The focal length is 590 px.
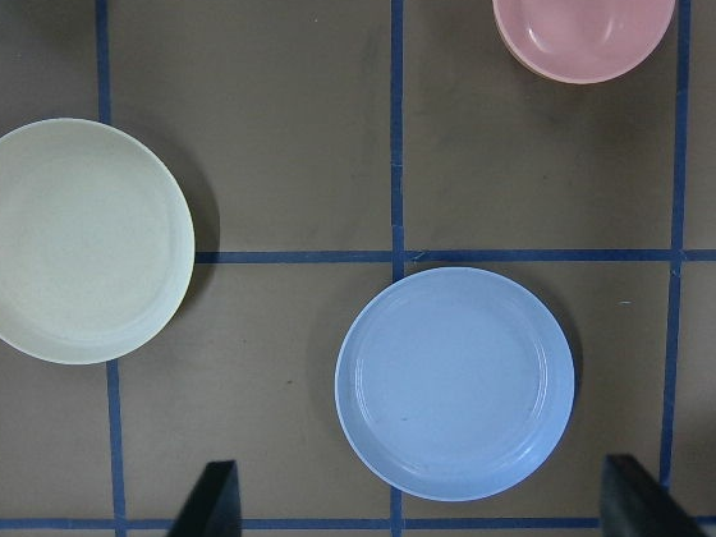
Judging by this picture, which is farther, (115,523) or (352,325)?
(115,523)

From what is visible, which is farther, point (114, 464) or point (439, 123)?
point (114, 464)

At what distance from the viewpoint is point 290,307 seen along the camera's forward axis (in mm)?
516

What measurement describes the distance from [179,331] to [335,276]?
143mm

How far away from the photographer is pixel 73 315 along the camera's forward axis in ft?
1.680

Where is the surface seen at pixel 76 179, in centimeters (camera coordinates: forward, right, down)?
(50.0, -23.5, -7.4)

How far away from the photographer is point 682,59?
1.596 ft

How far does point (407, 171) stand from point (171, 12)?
23.5cm

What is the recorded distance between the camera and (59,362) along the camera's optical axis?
496mm

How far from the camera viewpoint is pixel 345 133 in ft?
1.637

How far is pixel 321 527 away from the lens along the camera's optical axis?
0.538 metres

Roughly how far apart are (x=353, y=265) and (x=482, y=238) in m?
0.113

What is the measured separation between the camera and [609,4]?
47.1 centimetres

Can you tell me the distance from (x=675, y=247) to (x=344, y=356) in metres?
0.298

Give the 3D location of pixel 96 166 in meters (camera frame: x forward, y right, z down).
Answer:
(0.497, -0.217, -0.085)

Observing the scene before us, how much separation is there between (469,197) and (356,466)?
25.6 centimetres

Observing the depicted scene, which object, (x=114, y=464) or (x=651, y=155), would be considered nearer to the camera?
(x=651, y=155)

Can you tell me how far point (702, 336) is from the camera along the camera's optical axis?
1.677 ft

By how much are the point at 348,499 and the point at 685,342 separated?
1.072 ft

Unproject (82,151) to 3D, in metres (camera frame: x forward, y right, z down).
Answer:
(0.493, -0.227, -0.096)

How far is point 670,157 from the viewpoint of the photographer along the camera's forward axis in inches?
19.49
